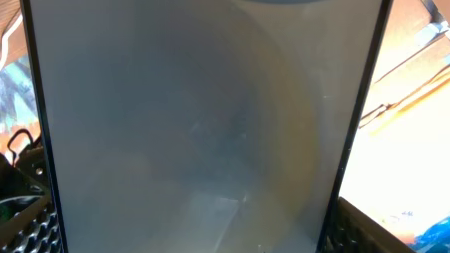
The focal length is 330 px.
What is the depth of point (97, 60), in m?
0.072
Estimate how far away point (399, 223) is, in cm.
116.0
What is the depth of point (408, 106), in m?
0.979
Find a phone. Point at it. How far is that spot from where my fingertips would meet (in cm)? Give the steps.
Where the fingertips would meet: pixel (179, 213), depth ≈ 9.5 cm
Phone: pixel (205, 19), depth ≈ 6.9 cm
Forward = object depth - fingertip depth = 6.9 - 9.5 = -2.6 cm
Right of the fingertips ≈ 0.6 cm
Down from the fingertips ≈ -5.0 cm
Distance = sqrt(forward^2 + right^2 + down^2) = sqrt((-2.6)^2 + 0.6^2 + (-5.0)^2) = 5.7 cm
